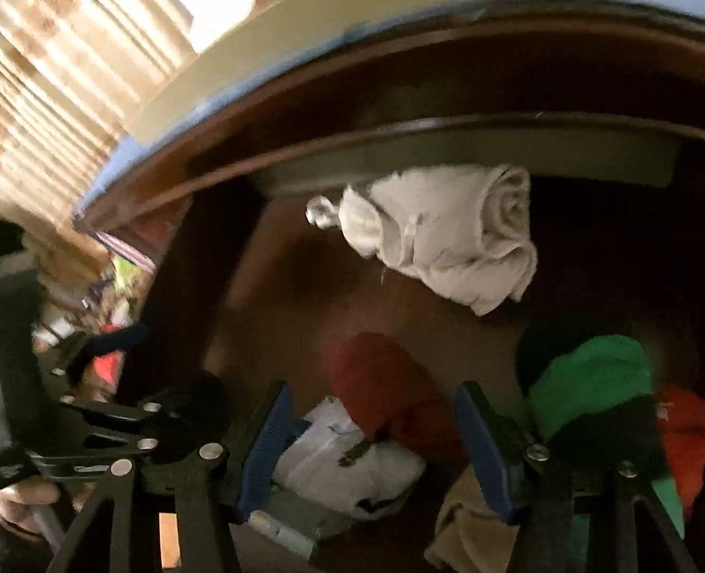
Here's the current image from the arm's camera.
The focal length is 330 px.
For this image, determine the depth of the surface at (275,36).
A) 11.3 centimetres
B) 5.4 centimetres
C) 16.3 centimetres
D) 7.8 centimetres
A
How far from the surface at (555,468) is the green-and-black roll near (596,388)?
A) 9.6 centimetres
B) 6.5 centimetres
B
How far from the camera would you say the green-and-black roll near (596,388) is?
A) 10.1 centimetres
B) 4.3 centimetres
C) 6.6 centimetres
A
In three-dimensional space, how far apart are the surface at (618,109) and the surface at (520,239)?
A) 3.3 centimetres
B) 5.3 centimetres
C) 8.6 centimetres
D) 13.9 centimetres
C
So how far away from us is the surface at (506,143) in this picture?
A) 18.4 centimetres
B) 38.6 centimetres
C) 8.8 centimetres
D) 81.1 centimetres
A
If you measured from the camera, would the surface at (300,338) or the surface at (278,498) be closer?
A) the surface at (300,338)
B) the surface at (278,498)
B
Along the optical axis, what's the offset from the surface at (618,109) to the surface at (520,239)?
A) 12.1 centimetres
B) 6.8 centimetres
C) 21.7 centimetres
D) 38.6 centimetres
B
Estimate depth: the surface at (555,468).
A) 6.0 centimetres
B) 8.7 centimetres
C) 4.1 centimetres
A
